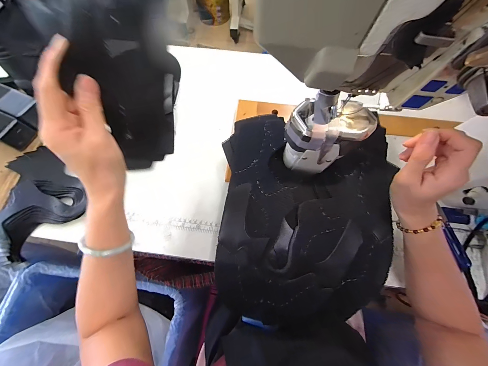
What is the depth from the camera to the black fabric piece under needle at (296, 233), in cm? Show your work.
Edge pixels: (274, 114), (274, 326)
True size across the view: about 33.8 cm
Apparent size = 326 - 114 = 212 px
Focal length: about 210 px
Distance from the camera = focal length * true size / apparent size = 210 * 33.8 / 212 = 33.5 cm
